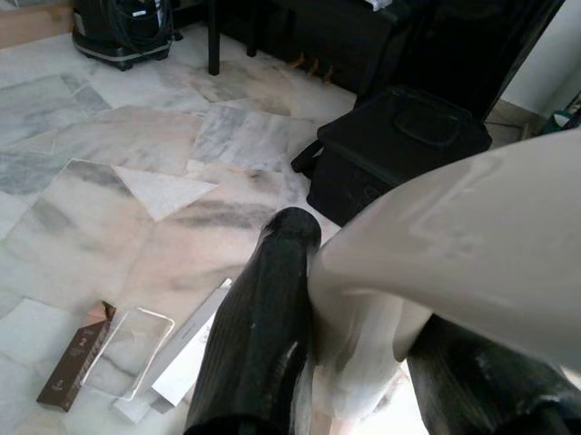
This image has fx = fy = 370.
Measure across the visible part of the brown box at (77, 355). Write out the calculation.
Actual size ≈ 5.3 cm
Edges: (66, 349), (91, 362)
Apparent size = √((91 − 66)² + (362 − 349)²) = 28 px
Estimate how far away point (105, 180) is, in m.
1.022
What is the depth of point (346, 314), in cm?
6.5
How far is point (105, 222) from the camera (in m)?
0.933
